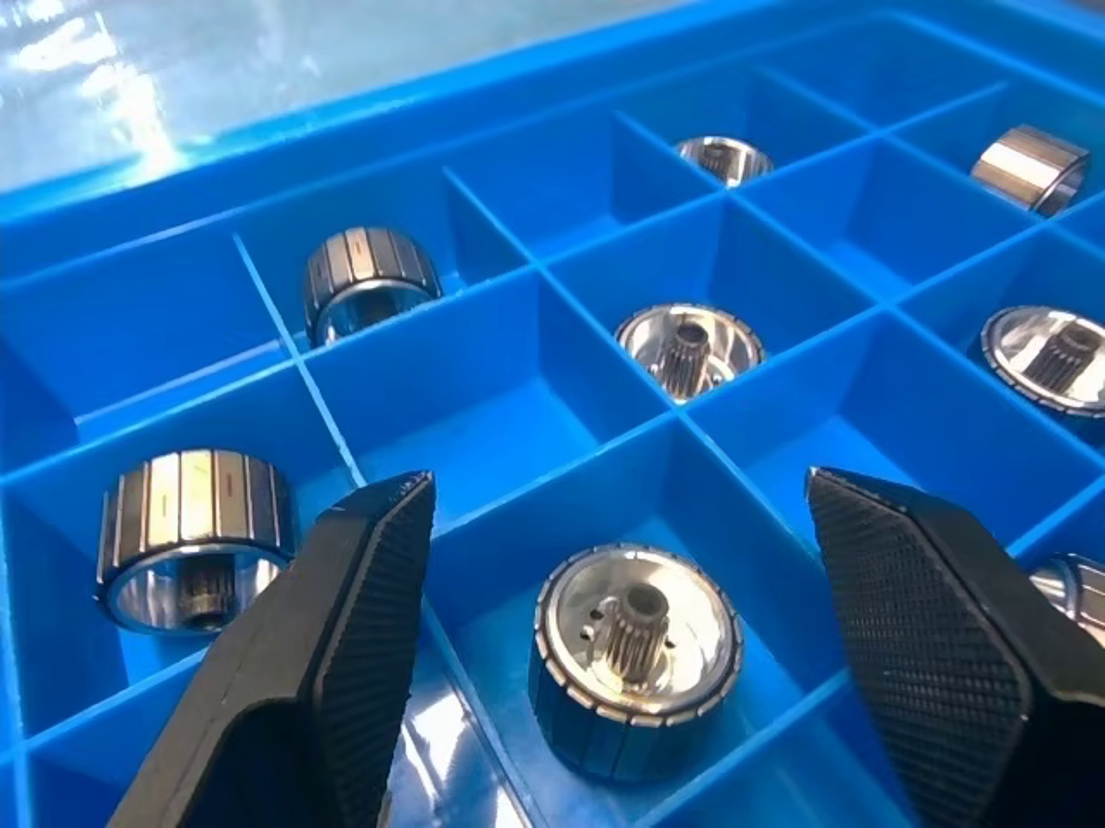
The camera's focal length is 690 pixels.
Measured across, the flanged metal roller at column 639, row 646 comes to 3 centimeters.
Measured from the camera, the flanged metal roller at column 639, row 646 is 10 centimeters away.
